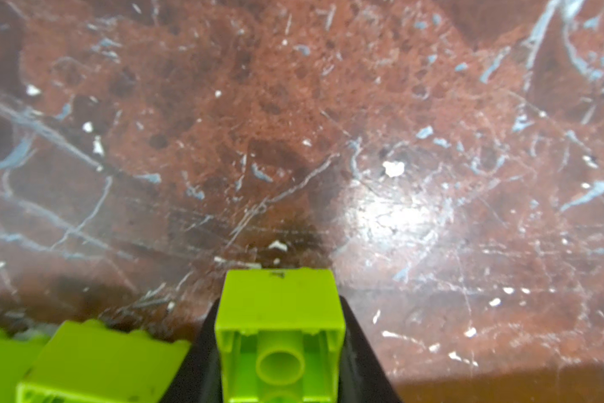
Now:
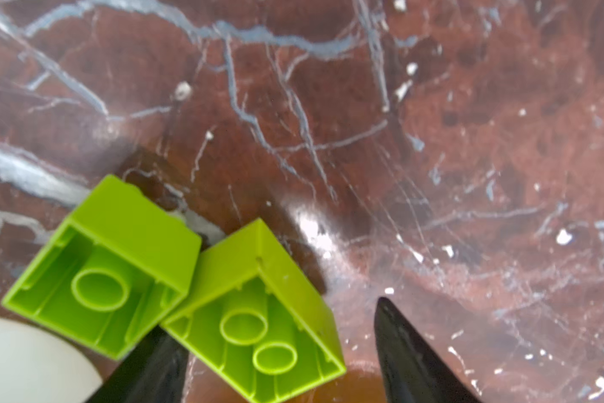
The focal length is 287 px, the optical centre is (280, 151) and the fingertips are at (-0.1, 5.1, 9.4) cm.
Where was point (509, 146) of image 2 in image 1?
[236, 127]
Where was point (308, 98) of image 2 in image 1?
[38, 197]
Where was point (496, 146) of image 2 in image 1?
[224, 135]
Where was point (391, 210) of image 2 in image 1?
[186, 240]
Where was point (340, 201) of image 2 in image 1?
[138, 258]
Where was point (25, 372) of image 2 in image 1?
out of view
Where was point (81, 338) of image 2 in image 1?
out of view
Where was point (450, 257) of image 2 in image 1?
[286, 250]
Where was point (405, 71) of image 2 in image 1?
[85, 132]
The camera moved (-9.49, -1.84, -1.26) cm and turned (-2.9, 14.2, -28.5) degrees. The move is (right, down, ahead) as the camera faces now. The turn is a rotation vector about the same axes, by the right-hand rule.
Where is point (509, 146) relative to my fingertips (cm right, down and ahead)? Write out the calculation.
Same point in image 1: (236, 127)
Lens distortion: small
With the camera's turn undone = (236, 127) rotated by (2.9, -14.2, 28.5) degrees = (184, 73)
Parallax in x = 184 - 509 = -325 px
Pixels from centre = 184 - 280 = -96 px
Depth = (focal length * move right - pixels from centre * move ahead) / parallax = (287 * (-9.49) - (-96) * (-1.26)) / (-325) = (-2723.63 - 120.96) / (-325) = -2844.59 / (-325) = 8.8 cm
Right of the camera = (x - centre x) * depth / focal length = (509 - 280) * 8.8 / 287 = 7.0 cm
Down from the camera = (y - centre y) * depth / focal length = (146 - 151) * 8.8 / 287 = -0.2 cm
From the fingertips = (right, down, depth) - fingertips = (7.0, -0.2, 8.8) - (-0.1, 5.1, 9.4) = (7.1, -5.3, -0.6) cm
If I closed now, would that point be between the fingertips? no
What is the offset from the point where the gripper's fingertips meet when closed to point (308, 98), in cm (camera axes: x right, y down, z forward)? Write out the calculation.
Same point in image 1: (38, 197)
Lens distortion: small
With the camera's turn undone = (38, 197) rotated by (2.9, -14.2, 28.5) degrees = (-105, 15)
Parallax in x = -105 - 308 = -413 px
Pixels from centre = -105 - 280 = -385 px
Depth = (focal length * move right - pixels from centre * move ahead) / parallax = (287 * (-9.49) - (-385) * (-1.26)) / (-413) = (-2723.63 - 485.1) / (-413) = -3208.73 / (-413) = 7.8 cm
Right of the camera = (x - centre x) * depth / focal length = (308 - 280) * 7.8 / 287 = 0.8 cm
Down from the camera = (y - centre y) * depth / focal length = (98 - 151) * 7.8 / 287 = -1.4 cm
From the fingertips = (right, down, depth) - fingertips = (0.8, -1.4, 7.8) - (-0.1, 5.1, 9.4) = (0.9, -6.5, -1.6) cm
If I closed now, would that point be between the fingertips? no
